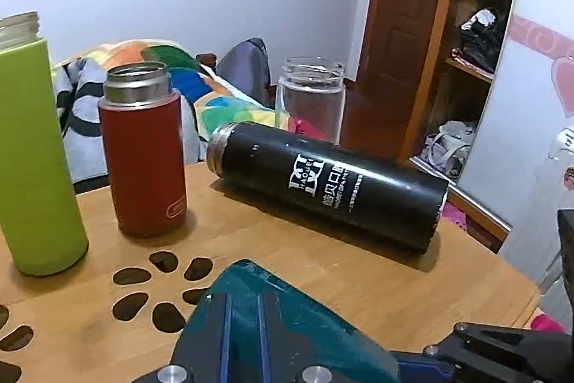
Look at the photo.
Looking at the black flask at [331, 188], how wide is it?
Around 2.3 inches, I'd say.

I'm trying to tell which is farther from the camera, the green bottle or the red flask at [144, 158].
My answer is the red flask.

